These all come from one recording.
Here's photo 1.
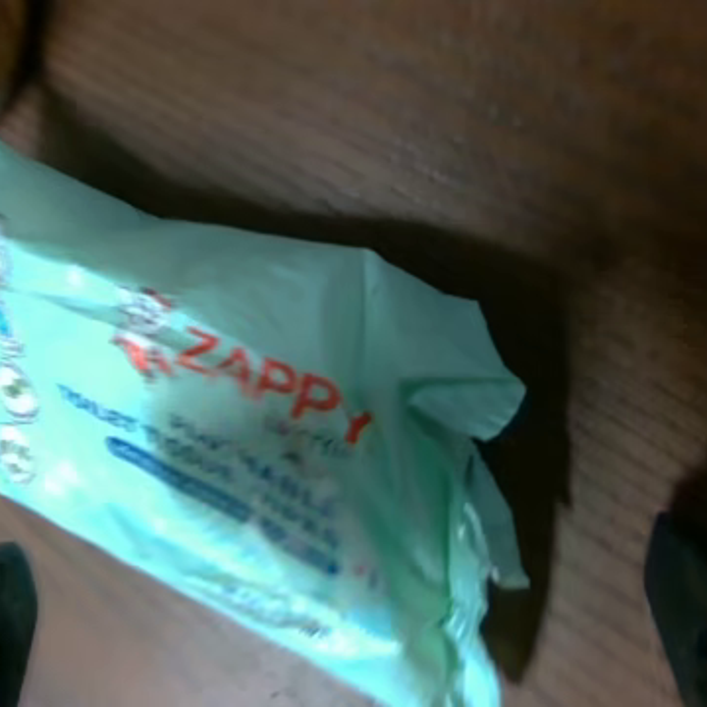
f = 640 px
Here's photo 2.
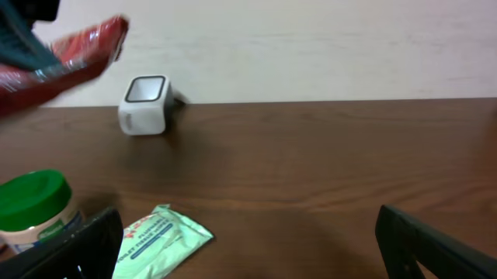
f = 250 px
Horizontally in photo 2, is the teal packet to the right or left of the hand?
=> left
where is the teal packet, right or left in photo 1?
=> left
